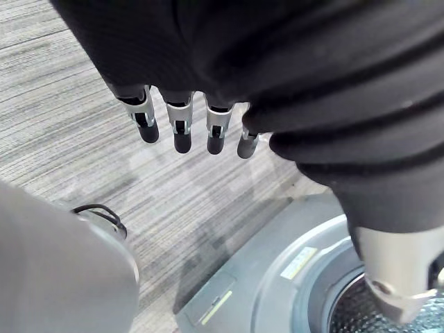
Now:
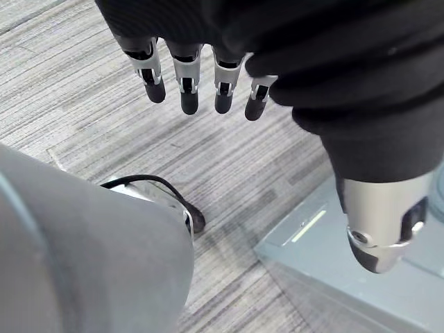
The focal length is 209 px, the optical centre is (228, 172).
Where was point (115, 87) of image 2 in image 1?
[31, 157]
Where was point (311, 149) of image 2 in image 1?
[237, 213]
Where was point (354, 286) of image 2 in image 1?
out of view
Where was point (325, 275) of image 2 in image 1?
out of view
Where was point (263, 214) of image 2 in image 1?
[187, 279]
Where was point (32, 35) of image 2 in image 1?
out of view
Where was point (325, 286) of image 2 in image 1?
out of view
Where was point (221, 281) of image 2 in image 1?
out of view
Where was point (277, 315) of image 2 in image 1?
out of view
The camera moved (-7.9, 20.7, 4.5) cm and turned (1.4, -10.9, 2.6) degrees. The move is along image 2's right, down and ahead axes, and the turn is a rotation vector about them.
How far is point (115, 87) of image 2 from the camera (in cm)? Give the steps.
Match in image 1: (31, 157)
Lens distortion: small
Corrected for the turn = (31, 157) rotated by (-1.4, 10.9, -2.6) degrees = (95, 171)
Disparity in y = 171 - 87 = 84 px
Pixels from centre = 171 - 172 = -1 px
Depth = (focal length * move down - pixels from centre * move ahead) / disparity = (209 * 20.7 - (-1) * 4.5) / 84 = (4326.3 - (-4.5)) / 84 = 4330.8 / 84 = 51.6 cm
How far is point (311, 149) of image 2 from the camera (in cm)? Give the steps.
Match in image 1: (237, 213)
Lens distortion: small
Corrected for the turn = (237, 213) rotated by (-1.4, 10.9, -2.6) degrees = (280, 218)
Disparity in y = 218 - 149 = 69 px
Pixels from centre = 218 - 172 = 46 px
Depth = (focal length * move down - pixels from centre * move ahead) / disparity = (209 * 20.7 - 46 * 4.5) / 69 = (4326.3 - 207) / 69 = 4119.3 / 69 = 59.7 cm
